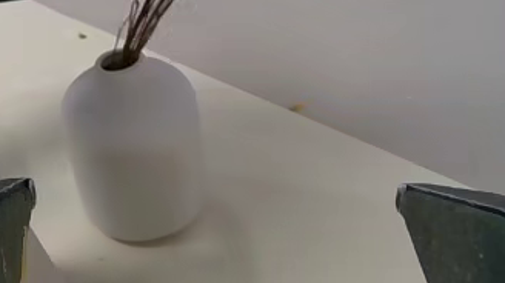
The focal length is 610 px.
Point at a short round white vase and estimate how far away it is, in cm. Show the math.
Location: (133, 116)
Edge pixels: (70, 156), (200, 136)
Size in pixels = √((200 - 70)² + (156 - 136)²) = 132 px
Real size ≈ 6.6 cm
Depth = focal length · real size / size in pixels = 610 · 6.6 / 132 = 30.5 cm
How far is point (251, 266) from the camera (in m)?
0.315
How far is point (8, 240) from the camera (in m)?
0.093
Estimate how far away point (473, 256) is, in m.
0.081
